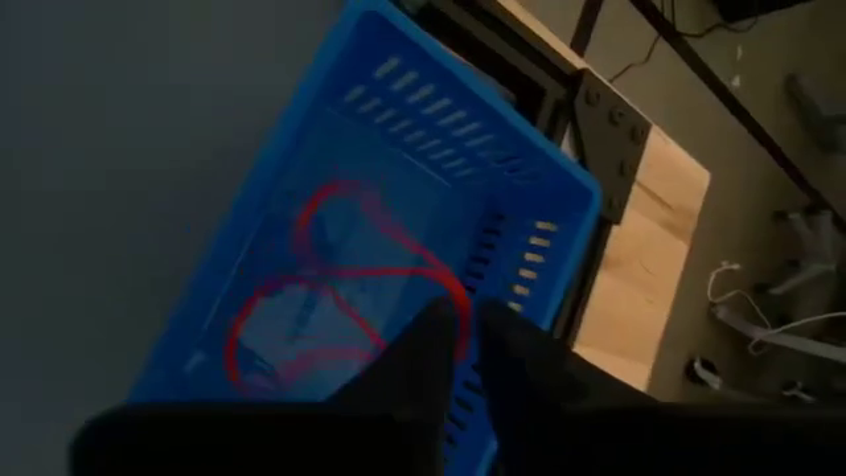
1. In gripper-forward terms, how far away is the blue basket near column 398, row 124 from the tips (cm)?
7.6 cm
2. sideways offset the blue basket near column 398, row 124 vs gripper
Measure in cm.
left by 2.1 cm
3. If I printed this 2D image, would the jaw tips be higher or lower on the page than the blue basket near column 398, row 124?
lower
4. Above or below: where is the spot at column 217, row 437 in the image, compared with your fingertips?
below
